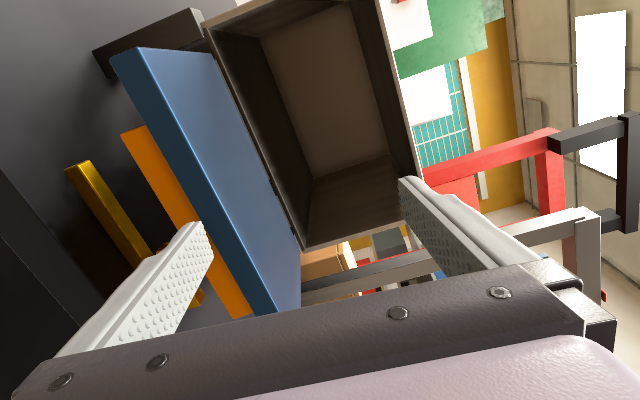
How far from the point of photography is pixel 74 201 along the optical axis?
0.892 feet

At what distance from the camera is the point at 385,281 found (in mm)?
535

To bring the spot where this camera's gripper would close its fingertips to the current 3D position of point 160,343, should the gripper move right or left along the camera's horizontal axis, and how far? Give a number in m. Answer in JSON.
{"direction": "left", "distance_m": 0.026}

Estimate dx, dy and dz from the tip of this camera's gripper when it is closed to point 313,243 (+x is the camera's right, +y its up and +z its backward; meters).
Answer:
(0.001, -0.050, -0.267)

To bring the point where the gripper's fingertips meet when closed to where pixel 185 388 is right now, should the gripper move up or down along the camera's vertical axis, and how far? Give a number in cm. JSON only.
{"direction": "down", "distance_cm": 2.4}

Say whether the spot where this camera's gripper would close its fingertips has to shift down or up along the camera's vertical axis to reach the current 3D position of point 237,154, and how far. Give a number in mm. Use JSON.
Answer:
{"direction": "up", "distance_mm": 53}

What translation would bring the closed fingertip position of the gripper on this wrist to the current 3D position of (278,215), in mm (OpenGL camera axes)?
(-39, -8, -200)

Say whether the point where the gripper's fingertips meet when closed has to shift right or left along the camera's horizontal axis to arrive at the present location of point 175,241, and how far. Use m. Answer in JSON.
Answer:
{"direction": "left", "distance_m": 0.061}

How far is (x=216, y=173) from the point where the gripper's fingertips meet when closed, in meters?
0.088

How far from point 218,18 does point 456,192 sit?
5.061 ft

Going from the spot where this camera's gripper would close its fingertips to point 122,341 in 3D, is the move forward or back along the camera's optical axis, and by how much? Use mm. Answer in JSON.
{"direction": "back", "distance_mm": 83}

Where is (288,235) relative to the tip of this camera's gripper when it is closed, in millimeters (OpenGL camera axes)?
(-29, -33, -215)

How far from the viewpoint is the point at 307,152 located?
26.41 inches

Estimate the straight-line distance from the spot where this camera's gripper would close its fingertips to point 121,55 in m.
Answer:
0.139

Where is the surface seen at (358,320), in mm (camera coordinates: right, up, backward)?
(8, -25, -67)

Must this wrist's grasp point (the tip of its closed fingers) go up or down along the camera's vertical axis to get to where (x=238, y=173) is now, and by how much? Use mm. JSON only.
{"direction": "up", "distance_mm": 34}

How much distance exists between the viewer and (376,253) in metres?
3.894

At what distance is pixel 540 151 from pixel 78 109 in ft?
5.904

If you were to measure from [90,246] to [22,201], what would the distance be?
0.192 feet

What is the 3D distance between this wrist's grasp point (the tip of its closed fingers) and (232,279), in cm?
12.7
